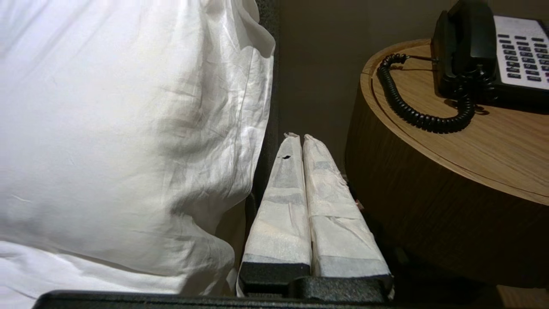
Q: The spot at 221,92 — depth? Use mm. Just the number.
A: 353
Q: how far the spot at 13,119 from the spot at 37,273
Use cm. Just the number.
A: 13.3
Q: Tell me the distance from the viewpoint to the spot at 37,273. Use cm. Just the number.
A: 22.1
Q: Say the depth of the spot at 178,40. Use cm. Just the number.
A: 30.5
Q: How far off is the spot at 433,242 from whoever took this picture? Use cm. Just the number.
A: 35.8
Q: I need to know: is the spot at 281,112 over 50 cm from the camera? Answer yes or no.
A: Yes.
